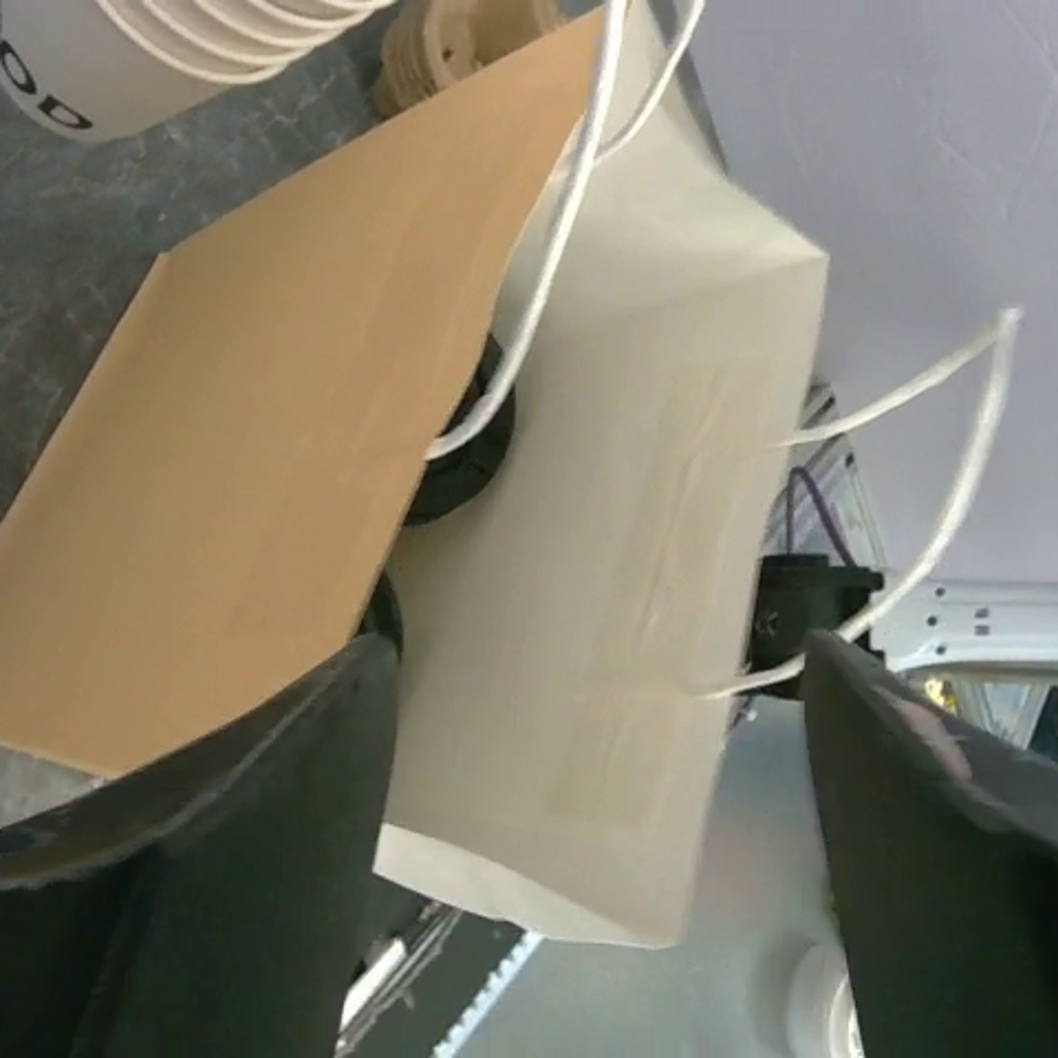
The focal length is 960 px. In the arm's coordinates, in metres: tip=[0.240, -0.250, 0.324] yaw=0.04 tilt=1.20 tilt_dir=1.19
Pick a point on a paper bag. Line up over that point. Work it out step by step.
Paper bag: at (576, 585)
Where the gripper would land: (3, 656)
Error right in the image ≈ 0.108 m
Error up in the image ≈ 0.023 m
Image right, in the arm's axes = (cos(yaw), sin(yaw)) = (cos(0.04), sin(0.04)) = (0.999, 0.040)
Image up, in the arm's axes = (-sin(yaw), cos(yaw)) = (-0.040, 0.999)
Move = error right × image right + error up × image up = 0.108 × (0.999, 0.040) + 0.023 × (-0.040, 0.999) = (0.107, 0.027) m
New position = tip + move = (0.240, -0.250) + (0.107, 0.027) = (0.347, -0.223) m
Length of the move = √(0.107² + 0.027²) = 0.110 m
Lined up already (within 0.02 m)? 0.110 ≥ 0.02, so no
